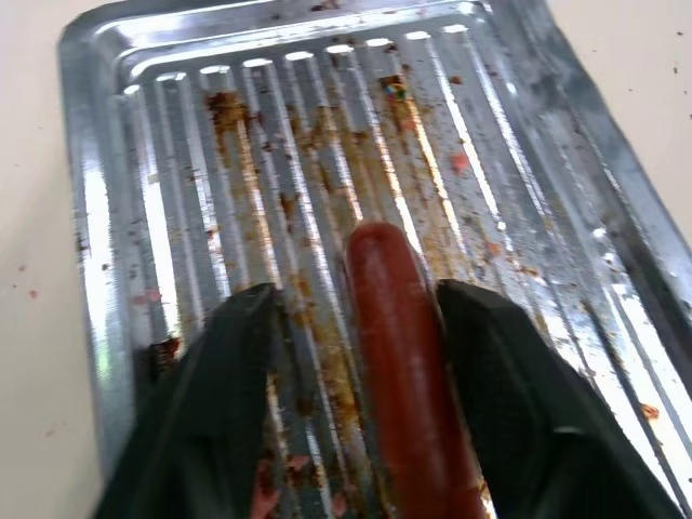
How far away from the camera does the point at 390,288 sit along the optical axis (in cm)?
9.1

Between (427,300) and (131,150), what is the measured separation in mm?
89

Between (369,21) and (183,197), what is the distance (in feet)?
0.27

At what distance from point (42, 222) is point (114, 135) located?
0.096 feet

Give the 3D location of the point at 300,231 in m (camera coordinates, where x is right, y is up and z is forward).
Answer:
(-0.011, 0.007, 0.115)

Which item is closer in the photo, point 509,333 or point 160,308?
point 509,333

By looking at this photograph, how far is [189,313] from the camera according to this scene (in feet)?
0.34

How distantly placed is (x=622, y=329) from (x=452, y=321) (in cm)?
5.0

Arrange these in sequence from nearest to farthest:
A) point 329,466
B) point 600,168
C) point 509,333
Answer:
point 509,333
point 329,466
point 600,168

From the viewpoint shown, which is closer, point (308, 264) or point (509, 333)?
point (509, 333)

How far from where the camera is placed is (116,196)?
108mm

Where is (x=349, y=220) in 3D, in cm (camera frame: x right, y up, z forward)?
(0.3, 1.1, 11.7)

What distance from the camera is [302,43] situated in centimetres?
13.3

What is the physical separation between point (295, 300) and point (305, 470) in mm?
40

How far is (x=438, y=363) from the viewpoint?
9.6 cm

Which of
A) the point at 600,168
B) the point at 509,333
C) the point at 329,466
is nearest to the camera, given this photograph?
the point at 509,333

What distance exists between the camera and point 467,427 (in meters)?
0.09

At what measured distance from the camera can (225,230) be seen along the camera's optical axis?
113mm

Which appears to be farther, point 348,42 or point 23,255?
point 348,42

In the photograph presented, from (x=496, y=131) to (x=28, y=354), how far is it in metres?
0.14

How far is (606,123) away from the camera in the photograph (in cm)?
12.5

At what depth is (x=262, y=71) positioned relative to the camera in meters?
0.13

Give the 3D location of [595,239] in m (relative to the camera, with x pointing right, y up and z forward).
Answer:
(0.071, 0.006, 0.118)
